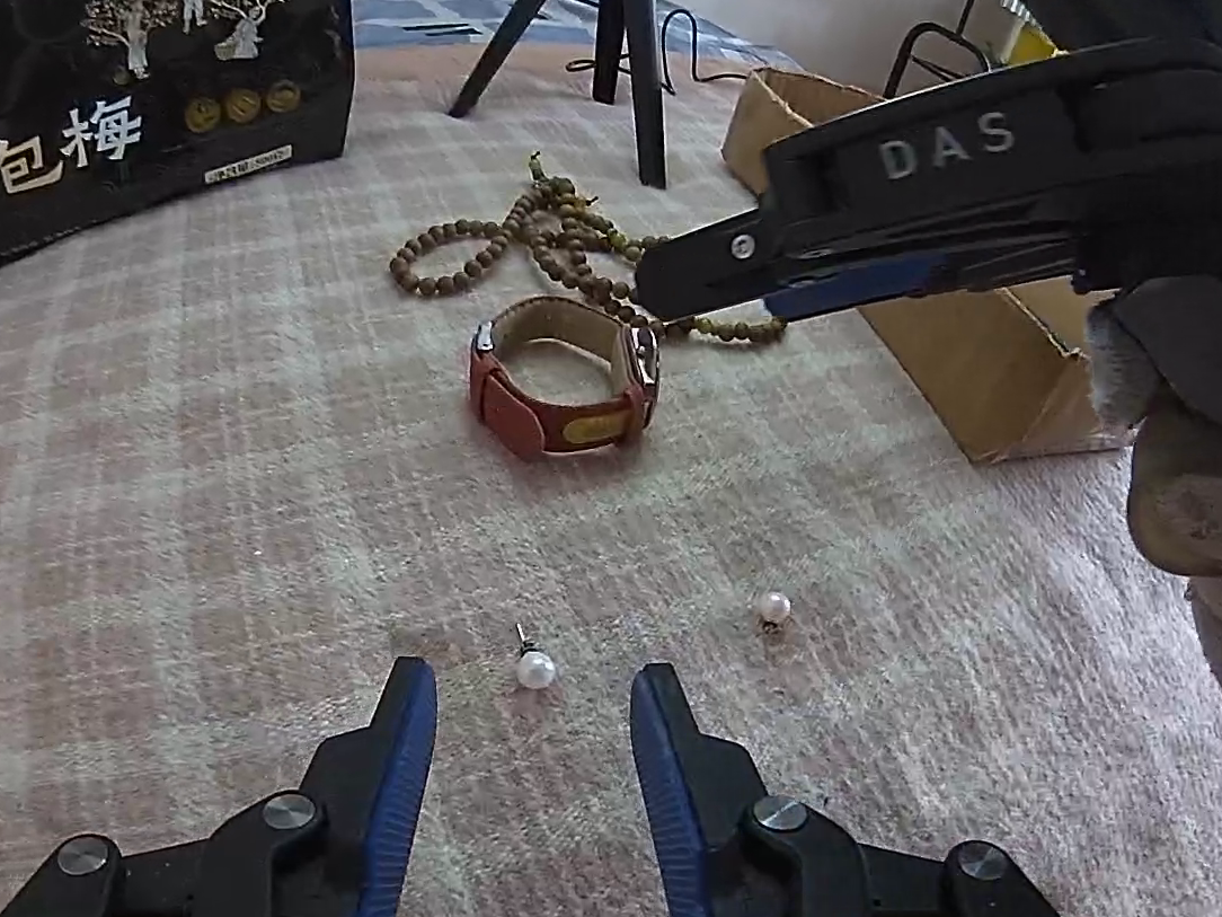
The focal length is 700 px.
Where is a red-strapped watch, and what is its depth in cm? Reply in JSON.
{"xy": [533, 425], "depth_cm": 19.6}
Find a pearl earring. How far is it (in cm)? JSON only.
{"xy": [533, 670], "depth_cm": 16.0}
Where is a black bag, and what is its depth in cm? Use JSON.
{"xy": [63, 85], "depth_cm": 21.0}
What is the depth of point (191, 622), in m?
0.159
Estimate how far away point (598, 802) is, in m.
0.147
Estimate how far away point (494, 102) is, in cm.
39.4
